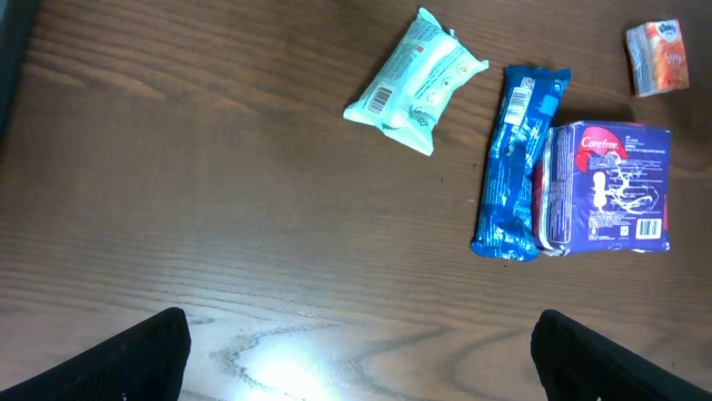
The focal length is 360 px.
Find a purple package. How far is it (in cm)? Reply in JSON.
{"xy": [599, 212], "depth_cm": 32.5}
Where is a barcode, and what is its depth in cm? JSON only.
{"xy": [379, 100], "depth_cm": 31.0}
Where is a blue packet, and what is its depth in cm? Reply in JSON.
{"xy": [535, 85], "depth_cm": 34.2}
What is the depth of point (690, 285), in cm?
41.9
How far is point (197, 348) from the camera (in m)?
0.306
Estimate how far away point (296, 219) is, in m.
0.324
